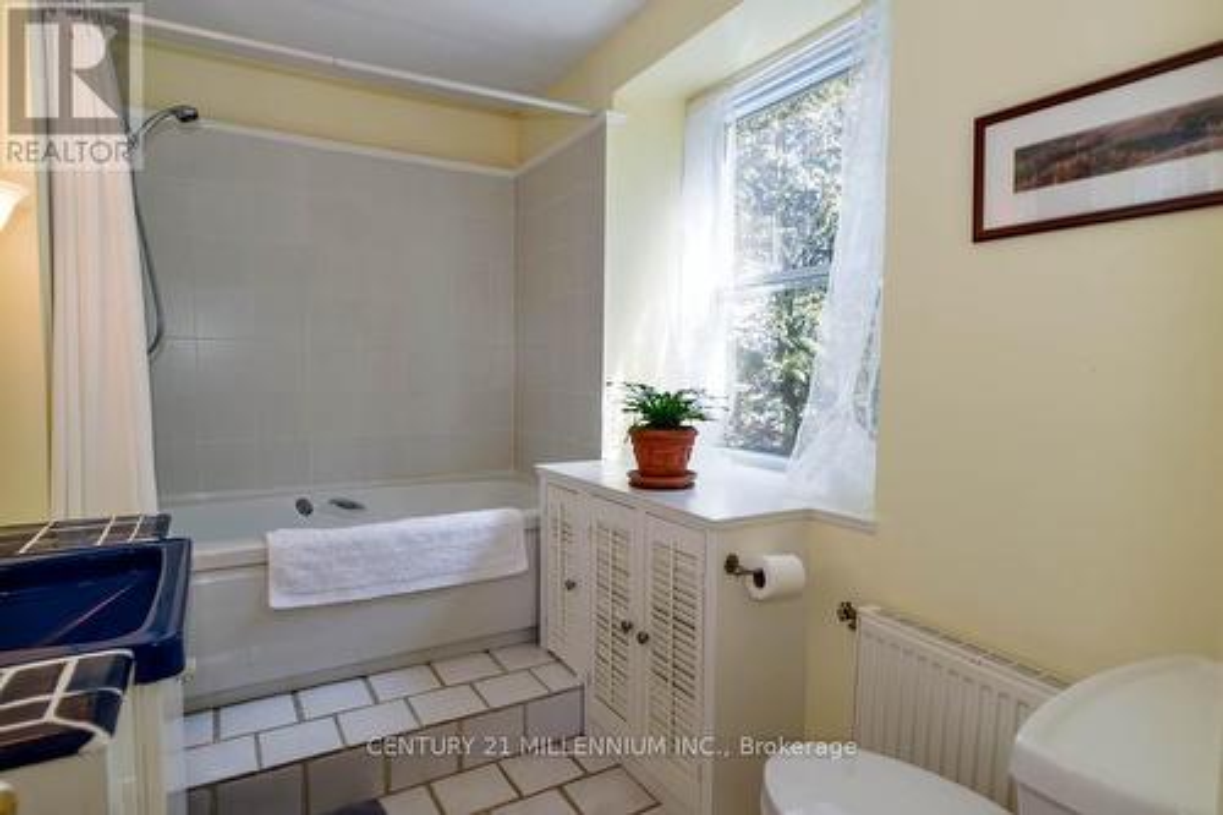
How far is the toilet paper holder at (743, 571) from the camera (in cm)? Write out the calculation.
Edge pixels: (724, 560), (765, 581)
Real size ≈ 10.7 cm
Size in the image = √((765 - 724)² + (581 - 560)²) = 46 px
Focal length ≈ 670 px
Depth = focal length × real size / size in the image = 670 × 10.7 / 46 = 155.8 cm
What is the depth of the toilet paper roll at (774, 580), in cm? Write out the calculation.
Edge pixels: (747, 577), (805, 577)
Real size ≈ 13.3 cm
Size in the image = 805 - 747 = 58 px
Depth = focal length × real size / size in the image = 670 × 13.3 / 58 = 153.6 cm
